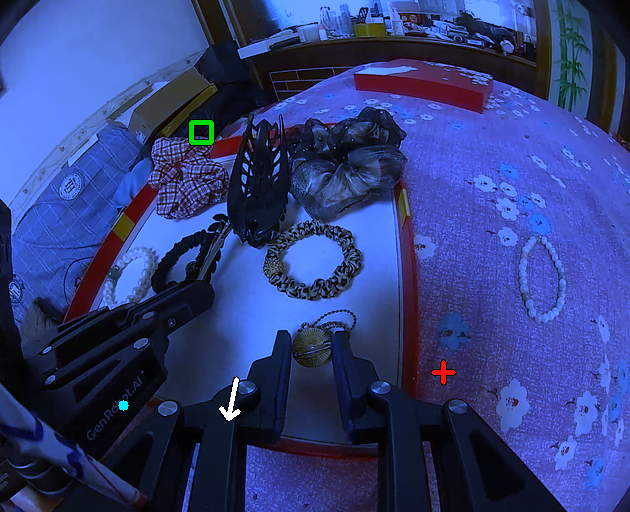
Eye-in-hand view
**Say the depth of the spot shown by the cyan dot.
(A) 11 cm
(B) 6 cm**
(B) 6 cm

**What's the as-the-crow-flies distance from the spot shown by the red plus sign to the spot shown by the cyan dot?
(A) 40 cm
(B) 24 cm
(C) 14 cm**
(C) 14 cm

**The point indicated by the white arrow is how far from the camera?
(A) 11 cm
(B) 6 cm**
(B) 6 cm

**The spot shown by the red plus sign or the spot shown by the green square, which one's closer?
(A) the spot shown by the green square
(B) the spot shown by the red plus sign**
(B) the spot shown by the red plus sign

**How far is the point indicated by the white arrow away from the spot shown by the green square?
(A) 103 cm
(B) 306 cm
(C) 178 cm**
(A) 103 cm

